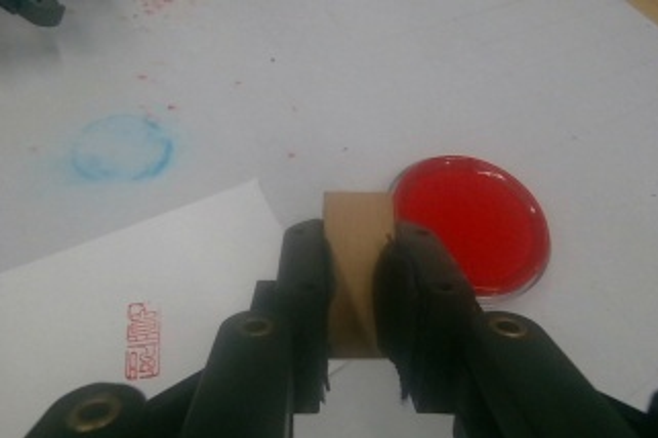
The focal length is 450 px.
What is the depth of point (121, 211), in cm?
20.7
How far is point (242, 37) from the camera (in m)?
0.275
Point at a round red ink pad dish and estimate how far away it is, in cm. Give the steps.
Location: (460, 197)
Endpoints: (418, 162), (537, 278)
Apparent size = sqrt((537 - 418)**2 + (278 - 162)**2) = 166 px
True size ~ 7.7 cm
Depth = focal length * true size / apparent size = 450 * 7.7 / 166 = 20.9 cm
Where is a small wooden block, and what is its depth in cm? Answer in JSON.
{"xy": [357, 211], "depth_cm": 10.4}
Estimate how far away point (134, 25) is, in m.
0.271
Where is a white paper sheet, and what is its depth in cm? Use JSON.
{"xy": [27, 334], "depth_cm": 17.6}
